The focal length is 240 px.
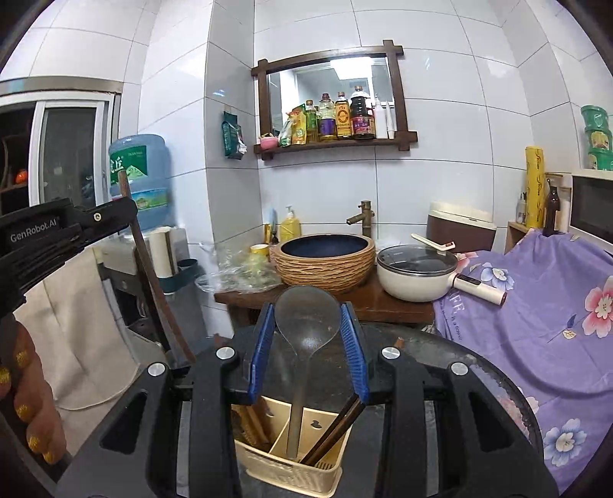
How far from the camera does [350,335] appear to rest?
0.099 m

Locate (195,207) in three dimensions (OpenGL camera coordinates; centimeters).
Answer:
(-44.5, 15.8, -86.3)

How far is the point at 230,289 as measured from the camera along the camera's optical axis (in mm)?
875

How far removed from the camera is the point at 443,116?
0.821 metres

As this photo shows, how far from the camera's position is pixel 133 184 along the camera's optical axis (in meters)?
0.679

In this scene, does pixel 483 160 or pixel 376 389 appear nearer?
pixel 376 389

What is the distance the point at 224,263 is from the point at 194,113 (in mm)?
625

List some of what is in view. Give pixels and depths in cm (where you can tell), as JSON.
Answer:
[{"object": "woven basin", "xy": [326, 261], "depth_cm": 72.3}, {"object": "grey ladle", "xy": [307, 318]}, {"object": "lidded pot", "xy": [418, 276], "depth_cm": 61.8}]

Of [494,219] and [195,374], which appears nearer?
[195,374]

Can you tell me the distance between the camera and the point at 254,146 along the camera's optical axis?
1.102 meters

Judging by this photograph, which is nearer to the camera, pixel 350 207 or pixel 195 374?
pixel 195 374

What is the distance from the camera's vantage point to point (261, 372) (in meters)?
0.075

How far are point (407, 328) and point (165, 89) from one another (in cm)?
134.0

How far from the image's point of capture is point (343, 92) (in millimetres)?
885

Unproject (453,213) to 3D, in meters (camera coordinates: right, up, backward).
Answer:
(0.547, 0.126, -0.746)

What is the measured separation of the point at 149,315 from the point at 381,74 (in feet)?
4.749

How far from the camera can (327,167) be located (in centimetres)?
106.0

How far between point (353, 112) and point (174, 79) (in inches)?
32.48
